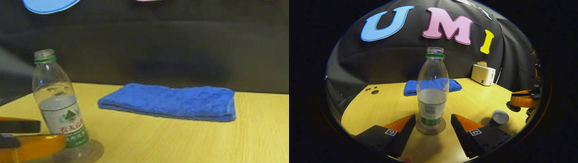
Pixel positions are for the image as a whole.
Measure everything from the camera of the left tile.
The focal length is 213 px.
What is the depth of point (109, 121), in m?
0.462
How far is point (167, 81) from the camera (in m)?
0.632
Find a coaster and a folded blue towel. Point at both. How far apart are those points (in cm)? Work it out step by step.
Coaster: pixel (88, 154), depth ≈ 33.8 cm
Folded blue towel: pixel (168, 102), depth ≈ 50.8 cm
Difference across the image ≈ 16.8 cm
Depth difference = 50.8 - 33.8 = 17.0 cm
Distance = √(difference across the image² + depth difference²) = √(16.8² + 17.0²) = 23.9 cm
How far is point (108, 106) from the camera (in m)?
0.517
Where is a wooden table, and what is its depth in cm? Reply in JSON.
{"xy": [274, 159], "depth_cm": 30.8}
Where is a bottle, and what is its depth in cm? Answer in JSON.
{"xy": [61, 105], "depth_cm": 27.3}
